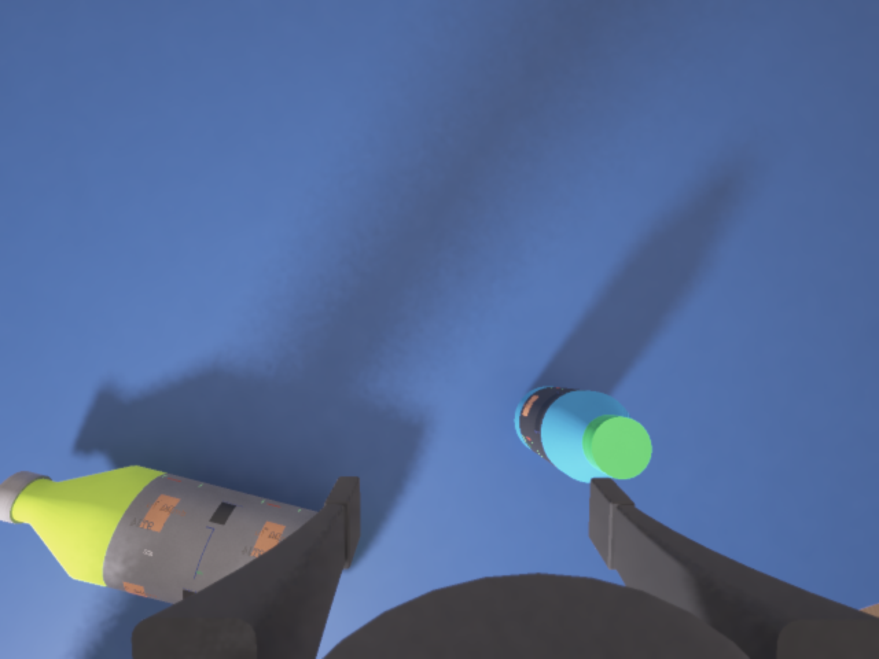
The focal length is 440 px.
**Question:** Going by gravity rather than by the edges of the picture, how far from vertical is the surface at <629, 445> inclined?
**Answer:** around 90°

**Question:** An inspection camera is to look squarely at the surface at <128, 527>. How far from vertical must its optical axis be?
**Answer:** around 22°

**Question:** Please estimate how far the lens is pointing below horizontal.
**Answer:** around 84°

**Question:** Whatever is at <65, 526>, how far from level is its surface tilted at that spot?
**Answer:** around 28°

